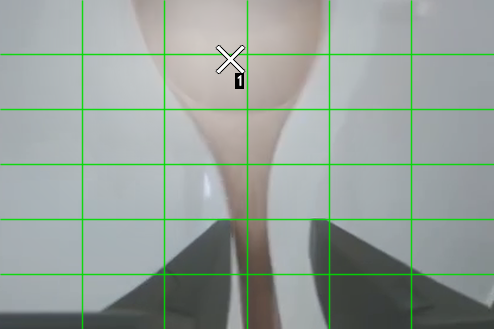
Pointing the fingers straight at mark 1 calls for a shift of 1.1 centimeters to the left and 4.7 centimeters up.
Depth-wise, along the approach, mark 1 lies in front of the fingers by 0.9 centimeters.
